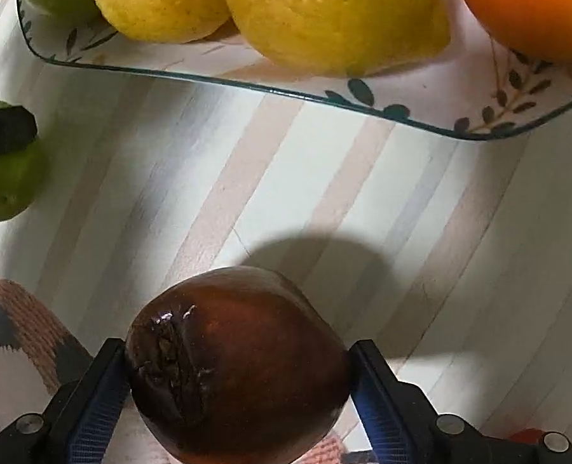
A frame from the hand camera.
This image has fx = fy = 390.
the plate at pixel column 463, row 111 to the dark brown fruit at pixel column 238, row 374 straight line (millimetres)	96
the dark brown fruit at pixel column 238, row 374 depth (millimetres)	79
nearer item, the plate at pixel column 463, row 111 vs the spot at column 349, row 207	plate at pixel column 463, row 111
